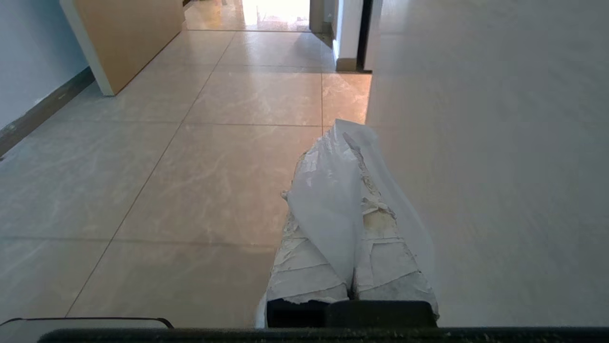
Please report the distance between the lens and the surface at x=495, y=57.
=> Approx. 16 cm.
Depth of the surface at x=54, y=237 from the viewer?
=> Approx. 90 cm.
distance from camera to the surface at x=136, y=105?
=> Approx. 147 cm.
How far does the camera sit from the surface at x=126, y=167?
=> Approx. 113 cm.
Where along the depth axis is the surface at x=41, y=17, counting from the camera?
=> Approx. 134 cm.
Give the depth of the surface at x=233, y=63 relative to the camera.
=> Approx. 183 cm.
